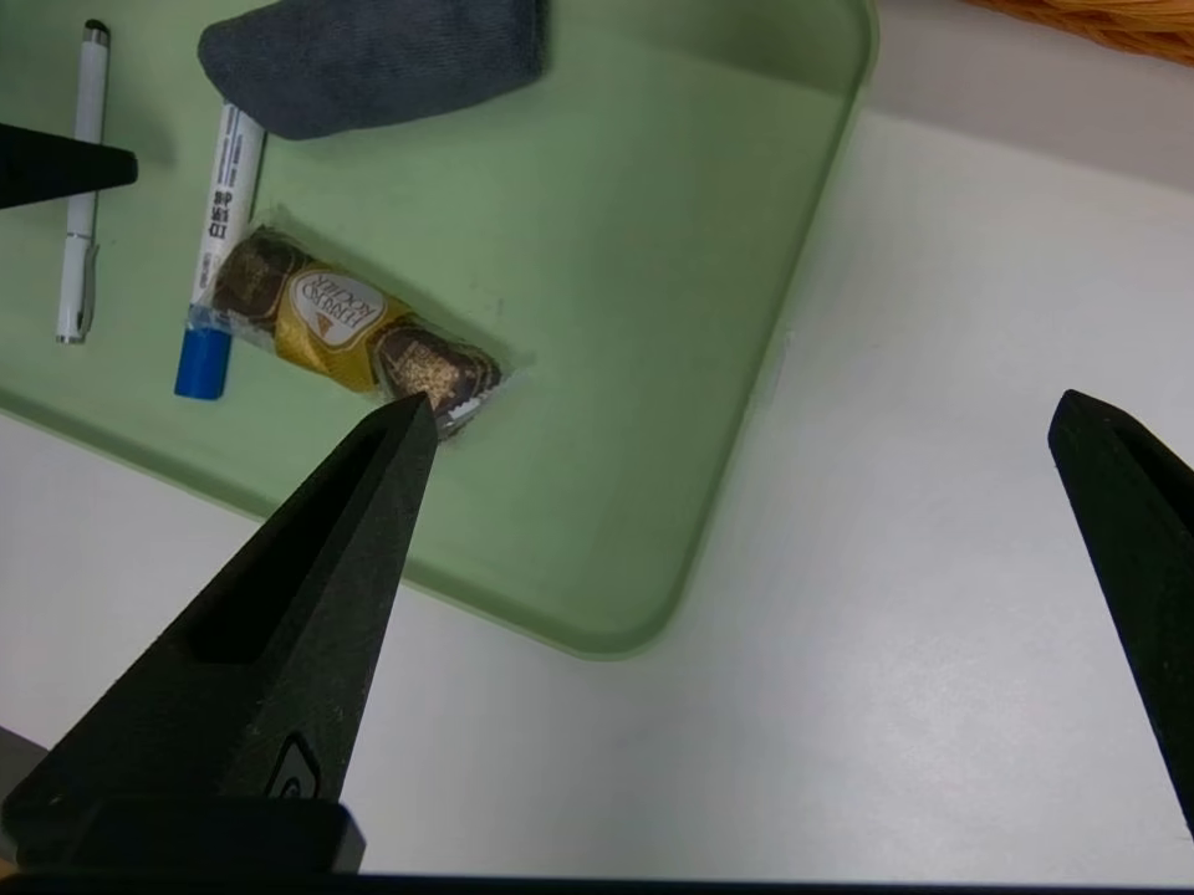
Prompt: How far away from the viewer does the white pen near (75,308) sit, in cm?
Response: ~34.9 cm

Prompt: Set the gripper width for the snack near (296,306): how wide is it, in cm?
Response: ~3.8 cm

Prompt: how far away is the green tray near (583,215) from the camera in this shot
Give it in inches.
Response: ~12.3 in

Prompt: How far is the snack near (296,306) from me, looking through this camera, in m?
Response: ~0.296 m

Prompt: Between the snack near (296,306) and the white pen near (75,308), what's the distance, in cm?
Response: ~13.3 cm

